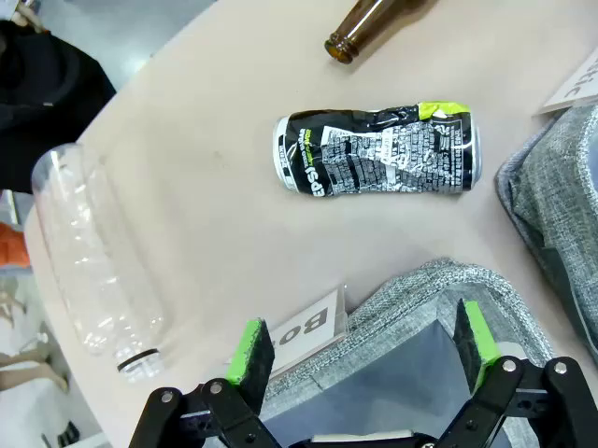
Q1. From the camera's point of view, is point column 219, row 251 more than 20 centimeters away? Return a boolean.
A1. True

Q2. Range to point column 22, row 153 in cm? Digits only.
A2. 47.8

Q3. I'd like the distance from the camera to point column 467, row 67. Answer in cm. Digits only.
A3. 23.0

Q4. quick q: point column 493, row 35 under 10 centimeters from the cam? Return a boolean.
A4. False

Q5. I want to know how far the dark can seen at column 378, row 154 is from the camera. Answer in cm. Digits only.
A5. 20.2

